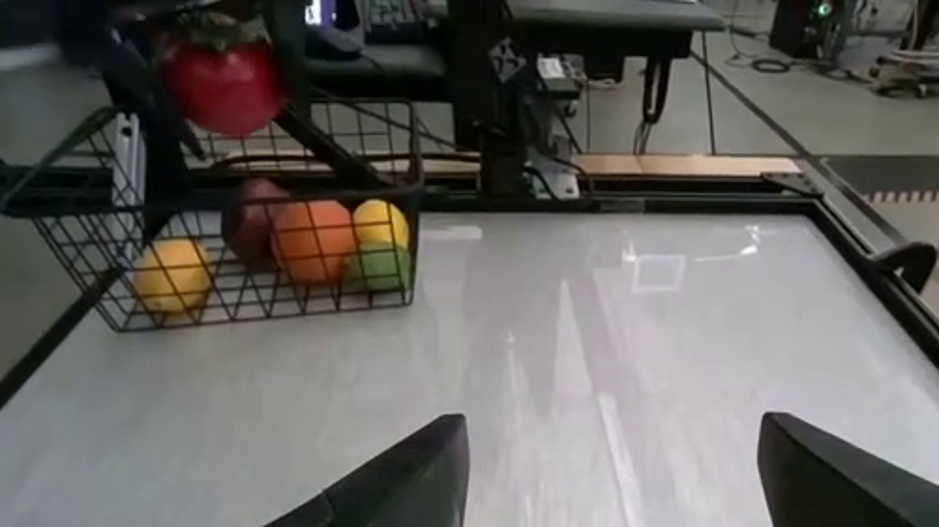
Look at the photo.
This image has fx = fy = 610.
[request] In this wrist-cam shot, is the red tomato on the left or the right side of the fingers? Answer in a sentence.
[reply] I'm going with left.
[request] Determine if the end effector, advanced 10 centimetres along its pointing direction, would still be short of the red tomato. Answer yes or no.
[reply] Yes
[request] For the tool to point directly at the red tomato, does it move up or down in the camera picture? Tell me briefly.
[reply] Up, in its own frame.
